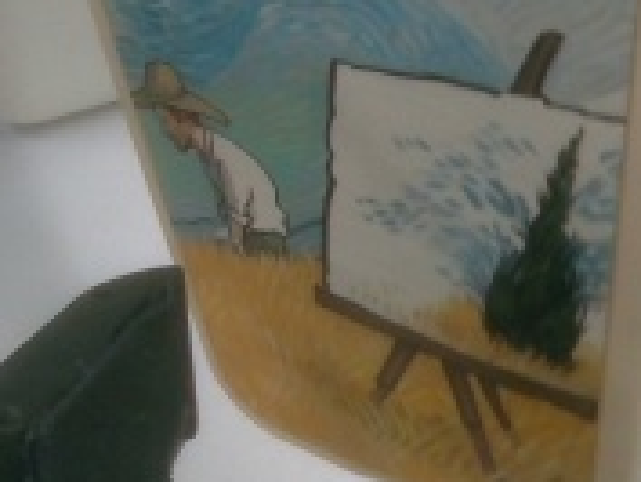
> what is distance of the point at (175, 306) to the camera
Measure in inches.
3.9in
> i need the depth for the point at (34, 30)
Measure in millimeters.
292mm
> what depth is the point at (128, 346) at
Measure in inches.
3.3in
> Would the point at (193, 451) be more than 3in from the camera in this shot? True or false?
true
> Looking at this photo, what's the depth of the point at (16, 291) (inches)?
10.2in
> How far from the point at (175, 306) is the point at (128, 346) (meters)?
0.014m
